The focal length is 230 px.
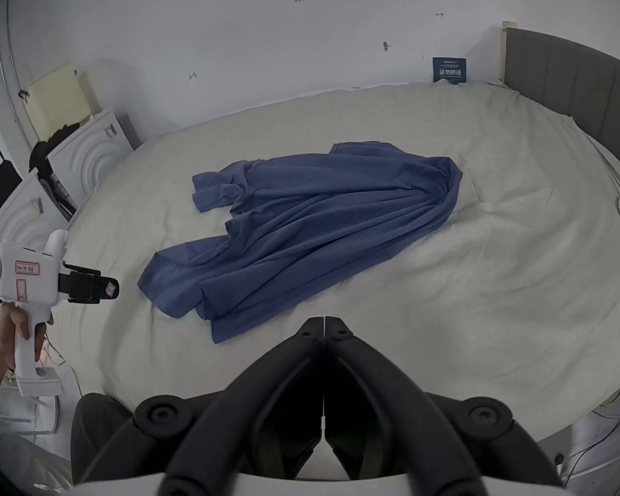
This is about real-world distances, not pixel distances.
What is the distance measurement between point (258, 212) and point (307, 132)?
1.068ft

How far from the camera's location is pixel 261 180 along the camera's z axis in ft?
1.44

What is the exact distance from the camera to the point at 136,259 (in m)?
0.42

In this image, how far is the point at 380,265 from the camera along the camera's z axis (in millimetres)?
297

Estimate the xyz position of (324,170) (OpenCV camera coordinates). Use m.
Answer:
(0.026, -0.139, 0.405)

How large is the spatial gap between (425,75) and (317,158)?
2.953 feet

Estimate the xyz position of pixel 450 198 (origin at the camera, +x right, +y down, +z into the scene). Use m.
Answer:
(0.213, -0.071, 0.307)

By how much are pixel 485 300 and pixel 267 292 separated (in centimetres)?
27.6

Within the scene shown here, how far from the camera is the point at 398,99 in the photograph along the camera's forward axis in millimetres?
641

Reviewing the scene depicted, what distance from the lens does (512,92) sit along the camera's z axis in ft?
1.80

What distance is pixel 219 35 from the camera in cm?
75.1

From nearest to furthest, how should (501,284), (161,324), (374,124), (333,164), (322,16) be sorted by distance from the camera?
(501,284) → (161,324) → (333,164) → (374,124) → (322,16)

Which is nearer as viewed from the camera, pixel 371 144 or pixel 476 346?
pixel 476 346

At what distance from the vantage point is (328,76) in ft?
2.93

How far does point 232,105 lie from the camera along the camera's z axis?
1.05 meters

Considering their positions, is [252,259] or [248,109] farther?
[248,109]

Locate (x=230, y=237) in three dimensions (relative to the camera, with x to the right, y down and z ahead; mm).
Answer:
(-127, -15, 363)

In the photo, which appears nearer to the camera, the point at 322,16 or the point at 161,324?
the point at 161,324

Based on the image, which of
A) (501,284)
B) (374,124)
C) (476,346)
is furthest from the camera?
(374,124)

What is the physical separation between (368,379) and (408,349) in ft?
0.64

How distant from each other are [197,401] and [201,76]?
4.544 feet

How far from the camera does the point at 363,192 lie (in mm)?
369

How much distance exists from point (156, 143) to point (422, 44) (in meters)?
1.42
